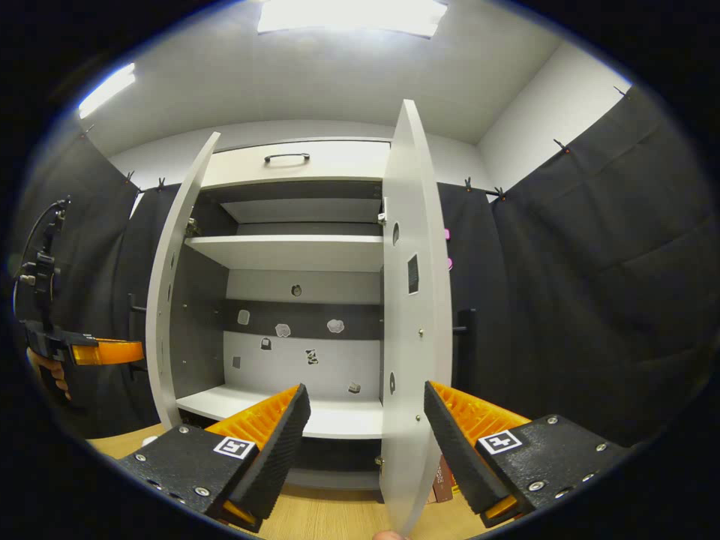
Q: Tell me if the point at [363, 222] is nearer to the camera than 100 cm.
A: Yes
B: No
A: A
Q: From the camera's point of view, is the point at [518, 319] more than 160 cm away?
A: Yes
B: No
A: B
Q: Estimate how far from the lens the point at [451, 143] is.
A: 344.3 cm
B: 186.6 cm
C: 101.2 cm
D: 54.9 cm
A: B
Q: Find the distance between the point at [349, 340] and the camera.
A: 18.2 cm
B: 61.9 cm
C: 33.5 cm
A: B
